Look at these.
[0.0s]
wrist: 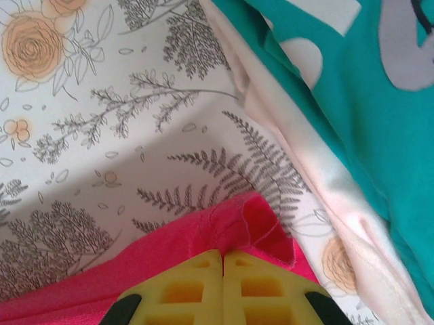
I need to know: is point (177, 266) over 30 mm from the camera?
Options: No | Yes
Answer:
Yes
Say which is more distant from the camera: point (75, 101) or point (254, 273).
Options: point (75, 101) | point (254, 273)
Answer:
point (75, 101)
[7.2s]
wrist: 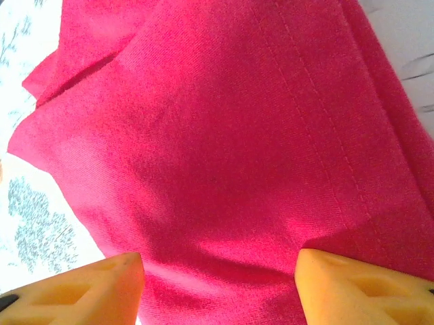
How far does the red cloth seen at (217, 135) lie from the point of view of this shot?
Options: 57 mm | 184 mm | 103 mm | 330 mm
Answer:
103 mm
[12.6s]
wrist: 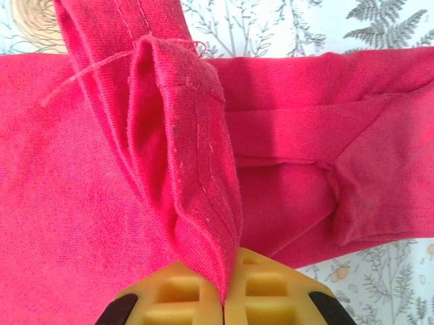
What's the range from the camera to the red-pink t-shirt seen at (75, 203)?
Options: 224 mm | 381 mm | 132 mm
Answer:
132 mm
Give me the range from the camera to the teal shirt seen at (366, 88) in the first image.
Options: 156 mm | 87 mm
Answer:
87 mm
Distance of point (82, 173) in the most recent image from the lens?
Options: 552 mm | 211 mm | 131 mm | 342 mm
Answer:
131 mm
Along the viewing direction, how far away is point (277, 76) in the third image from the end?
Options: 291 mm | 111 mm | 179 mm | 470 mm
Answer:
111 mm
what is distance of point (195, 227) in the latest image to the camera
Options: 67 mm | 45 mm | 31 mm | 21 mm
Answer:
67 mm
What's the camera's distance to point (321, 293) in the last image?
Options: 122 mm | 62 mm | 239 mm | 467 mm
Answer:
62 mm
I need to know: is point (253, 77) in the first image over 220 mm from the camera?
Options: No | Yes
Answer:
No
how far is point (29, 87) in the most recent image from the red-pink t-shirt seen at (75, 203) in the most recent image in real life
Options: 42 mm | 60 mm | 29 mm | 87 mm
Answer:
60 mm
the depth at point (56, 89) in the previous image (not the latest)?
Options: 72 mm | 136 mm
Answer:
136 mm
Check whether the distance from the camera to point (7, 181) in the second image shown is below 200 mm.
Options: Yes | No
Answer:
No
